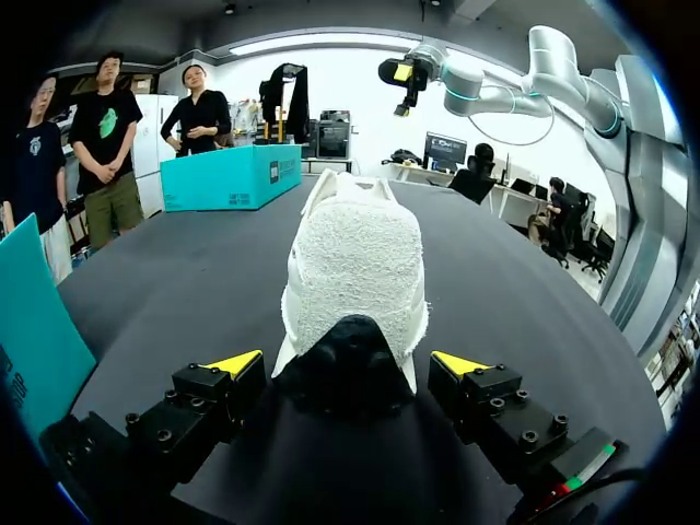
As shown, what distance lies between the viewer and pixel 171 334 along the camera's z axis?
0.151 meters

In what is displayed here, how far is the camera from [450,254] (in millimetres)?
330

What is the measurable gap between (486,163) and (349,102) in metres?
1.861

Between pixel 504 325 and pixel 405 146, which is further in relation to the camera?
pixel 405 146

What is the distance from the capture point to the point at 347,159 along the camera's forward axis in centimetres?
250.2

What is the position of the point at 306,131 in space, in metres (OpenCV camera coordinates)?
(-0.438, -1.428, 2.098)

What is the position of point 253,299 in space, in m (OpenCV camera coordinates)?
(-0.092, 0.030, 0.208)

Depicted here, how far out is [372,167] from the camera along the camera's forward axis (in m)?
2.795

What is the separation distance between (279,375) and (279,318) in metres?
0.069

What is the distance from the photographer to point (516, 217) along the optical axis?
290.1 cm

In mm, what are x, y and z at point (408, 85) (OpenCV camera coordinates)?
(130, -394, 373)

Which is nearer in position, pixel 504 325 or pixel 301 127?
pixel 504 325

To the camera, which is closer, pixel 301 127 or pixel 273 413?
pixel 273 413

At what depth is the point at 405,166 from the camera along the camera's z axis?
2.405 m

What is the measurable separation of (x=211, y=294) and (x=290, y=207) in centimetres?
32.5

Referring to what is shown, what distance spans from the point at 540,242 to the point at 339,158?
295.3 centimetres

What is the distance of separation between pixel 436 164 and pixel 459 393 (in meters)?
2.965

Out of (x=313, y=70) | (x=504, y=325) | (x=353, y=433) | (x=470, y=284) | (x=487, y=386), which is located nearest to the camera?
(x=487, y=386)

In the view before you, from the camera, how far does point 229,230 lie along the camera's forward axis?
1.168 ft

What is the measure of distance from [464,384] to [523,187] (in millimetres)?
3510

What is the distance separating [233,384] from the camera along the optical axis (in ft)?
0.234

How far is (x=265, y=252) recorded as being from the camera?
11.52 inches

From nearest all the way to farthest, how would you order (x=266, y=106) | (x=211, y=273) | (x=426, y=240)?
(x=211, y=273) < (x=426, y=240) < (x=266, y=106)
